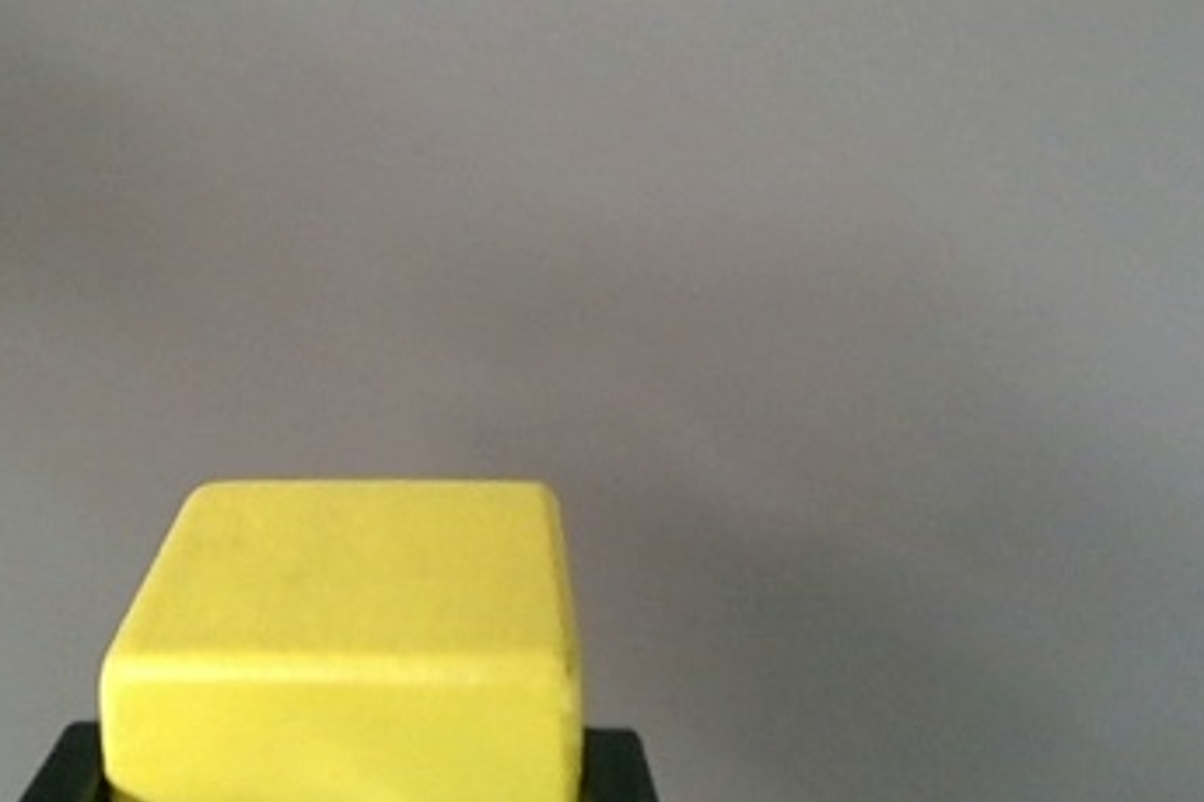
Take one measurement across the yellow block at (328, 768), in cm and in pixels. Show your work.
True size ≈ 4.9 cm
Edges: (103, 768), (579, 768)
Apparent size = 579 − 103 = 476 px
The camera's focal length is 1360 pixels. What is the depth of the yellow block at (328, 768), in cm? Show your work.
Depth = focal length × true size ÷ apparent size = 1360 × 4.9 ÷ 476 = 14.0 cm
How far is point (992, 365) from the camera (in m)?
0.343
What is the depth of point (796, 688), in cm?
37.4
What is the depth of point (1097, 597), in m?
0.353
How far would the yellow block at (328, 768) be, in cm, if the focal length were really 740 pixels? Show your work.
Depth = focal length × true size ÷ apparent size = 740 × 4.9 ÷ 476 = 7.6 cm
